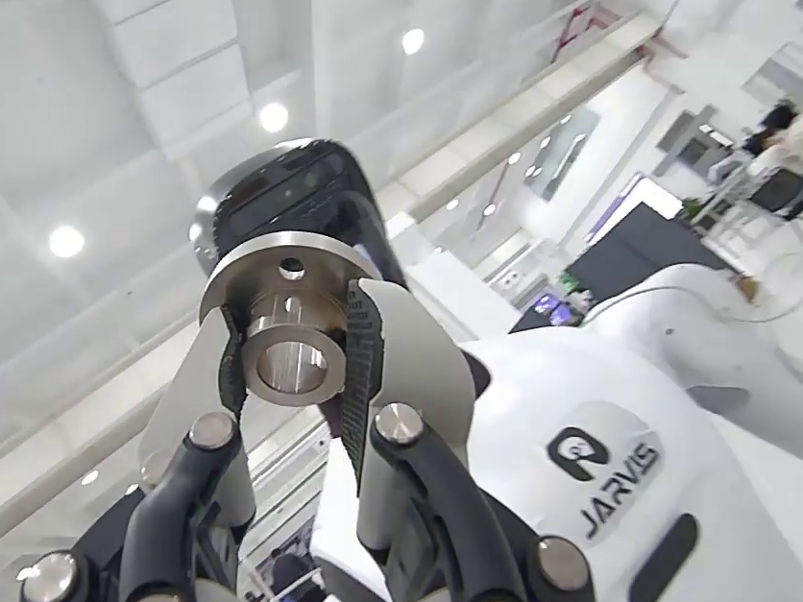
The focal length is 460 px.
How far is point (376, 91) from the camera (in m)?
4.088
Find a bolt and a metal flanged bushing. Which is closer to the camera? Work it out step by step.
Bolt: at (399, 422), depth ≈ 8.8 cm
Metal flanged bushing: at (283, 285), depth ≈ 13.3 cm
Depths: 8.8 < 13.3
Answer: bolt
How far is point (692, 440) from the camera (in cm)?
27.7
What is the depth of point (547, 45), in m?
5.169
